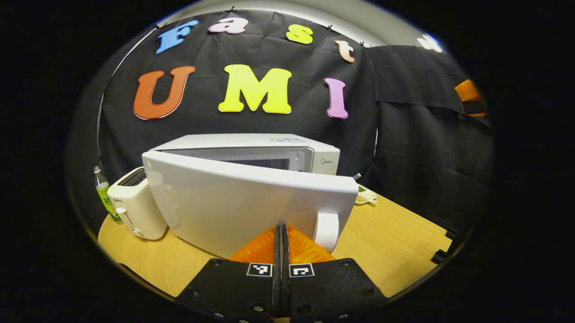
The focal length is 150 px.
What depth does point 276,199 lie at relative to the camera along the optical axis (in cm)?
13.3

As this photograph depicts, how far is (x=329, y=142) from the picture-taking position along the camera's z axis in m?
0.752

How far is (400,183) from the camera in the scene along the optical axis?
0.803m

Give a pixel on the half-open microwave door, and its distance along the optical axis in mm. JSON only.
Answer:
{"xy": [242, 206], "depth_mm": 139}

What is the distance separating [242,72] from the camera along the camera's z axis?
496 millimetres

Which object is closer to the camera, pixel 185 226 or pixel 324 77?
pixel 185 226

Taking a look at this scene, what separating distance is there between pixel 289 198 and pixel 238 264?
0.081 metres

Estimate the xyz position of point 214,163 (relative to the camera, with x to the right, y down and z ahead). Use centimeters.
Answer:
(-7.6, 0.0, 14.0)

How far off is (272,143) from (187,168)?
18.2 centimetres

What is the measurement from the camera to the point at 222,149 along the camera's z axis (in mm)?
226

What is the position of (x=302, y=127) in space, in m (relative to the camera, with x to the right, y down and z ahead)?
(0.080, -0.204, 0.678)

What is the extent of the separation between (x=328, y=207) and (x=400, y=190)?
3.569 ft

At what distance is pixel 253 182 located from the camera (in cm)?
12.9

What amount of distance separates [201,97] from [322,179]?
591mm

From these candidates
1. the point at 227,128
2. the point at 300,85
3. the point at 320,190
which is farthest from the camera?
the point at 300,85

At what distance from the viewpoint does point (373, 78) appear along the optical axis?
29.26 inches

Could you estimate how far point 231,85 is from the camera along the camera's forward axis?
1.623 ft

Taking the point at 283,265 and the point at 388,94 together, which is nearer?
the point at 283,265
